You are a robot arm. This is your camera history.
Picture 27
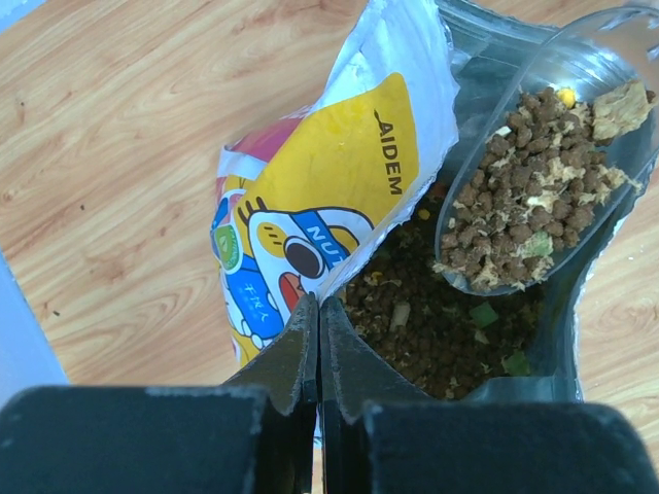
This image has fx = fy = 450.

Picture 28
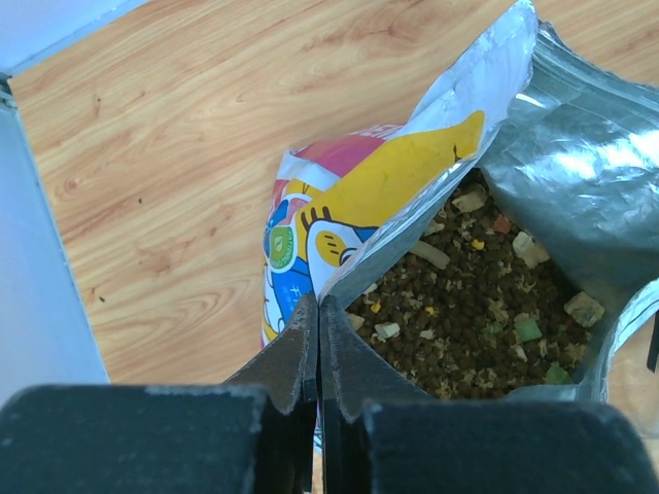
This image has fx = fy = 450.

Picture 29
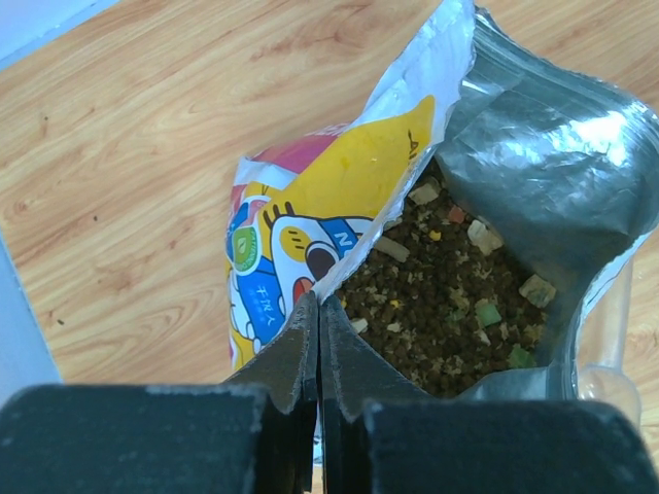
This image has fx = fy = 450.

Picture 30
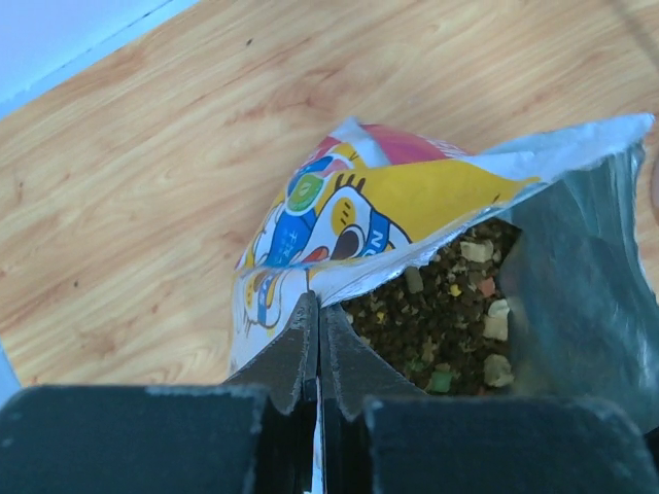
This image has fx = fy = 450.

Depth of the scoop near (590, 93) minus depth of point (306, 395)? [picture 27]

Approximately 94 millimetres.

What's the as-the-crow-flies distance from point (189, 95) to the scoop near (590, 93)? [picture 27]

Approximately 371 millimetres.

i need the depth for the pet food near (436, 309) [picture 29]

Approximately 305 millimetres.

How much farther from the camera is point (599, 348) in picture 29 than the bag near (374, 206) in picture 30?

245 millimetres.

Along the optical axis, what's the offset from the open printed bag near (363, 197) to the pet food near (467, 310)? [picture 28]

Approximately 133 millimetres.

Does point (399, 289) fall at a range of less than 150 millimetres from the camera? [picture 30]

No.

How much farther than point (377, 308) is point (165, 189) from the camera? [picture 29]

Approximately 148 millimetres.

